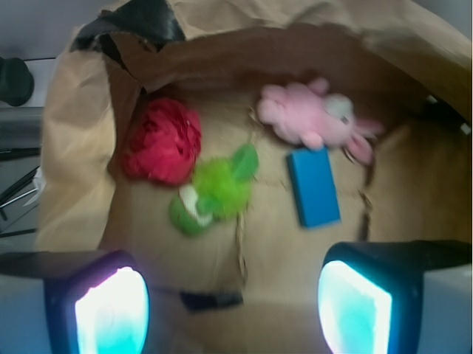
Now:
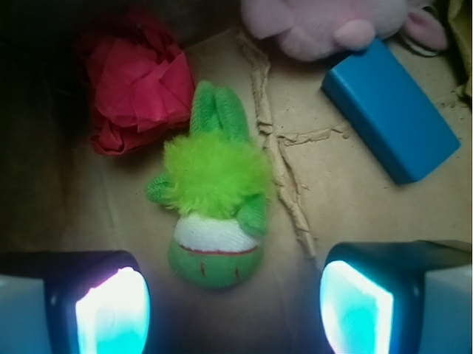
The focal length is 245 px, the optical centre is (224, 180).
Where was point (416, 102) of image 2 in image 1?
[328, 189]
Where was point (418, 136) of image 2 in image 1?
[319, 207]
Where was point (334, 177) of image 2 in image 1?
[270, 208]
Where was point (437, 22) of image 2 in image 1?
[370, 148]
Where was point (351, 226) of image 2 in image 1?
[267, 238]
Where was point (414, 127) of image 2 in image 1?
[319, 201]
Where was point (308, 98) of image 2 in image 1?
[275, 158]
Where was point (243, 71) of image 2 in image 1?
[246, 126]
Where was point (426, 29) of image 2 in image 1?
[359, 149]
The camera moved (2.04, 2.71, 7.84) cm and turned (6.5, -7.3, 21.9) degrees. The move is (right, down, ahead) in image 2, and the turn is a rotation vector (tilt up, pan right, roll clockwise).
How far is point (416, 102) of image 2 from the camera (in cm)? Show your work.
In image 1: (328, 189)
Lens distortion: too large to triangulate
Depth by eye ≈ 10.3 cm
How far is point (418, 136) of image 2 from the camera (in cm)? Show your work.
In image 1: (319, 207)
Lens distortion: too large to triangulate
Depth by eye ≈ 10.1 cm
